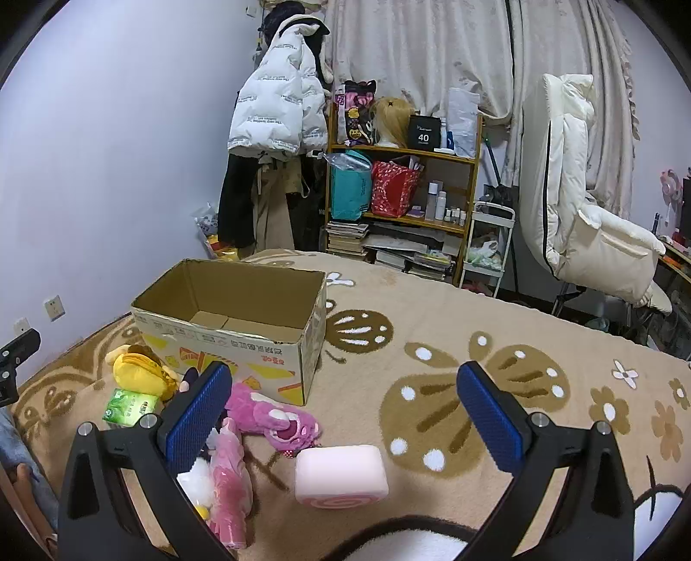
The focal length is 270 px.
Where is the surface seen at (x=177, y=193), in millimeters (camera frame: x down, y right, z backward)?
(-458, -828, -1078)

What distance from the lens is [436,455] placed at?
0.24 meters

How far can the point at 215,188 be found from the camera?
4.168 ft

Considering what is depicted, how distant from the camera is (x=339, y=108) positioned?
1.04 meters

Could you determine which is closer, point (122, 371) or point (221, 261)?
point (122, 371)

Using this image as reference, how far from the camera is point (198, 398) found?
0.07 m

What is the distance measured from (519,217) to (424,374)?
939mm

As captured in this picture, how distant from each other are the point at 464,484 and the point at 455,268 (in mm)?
1146

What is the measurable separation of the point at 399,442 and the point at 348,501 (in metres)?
0.10

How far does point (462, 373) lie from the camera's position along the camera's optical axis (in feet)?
0.33

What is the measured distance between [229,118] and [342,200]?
0.84 meters

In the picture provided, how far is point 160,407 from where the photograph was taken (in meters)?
0.24

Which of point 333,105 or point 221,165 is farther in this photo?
point 221,165

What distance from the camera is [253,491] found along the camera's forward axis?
0.20 m

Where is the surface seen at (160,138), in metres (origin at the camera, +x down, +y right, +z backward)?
(-0.690, -0.859, -0.881)

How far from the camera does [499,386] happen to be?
327mm

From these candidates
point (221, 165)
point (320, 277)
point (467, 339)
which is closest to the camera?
point (320, 277)
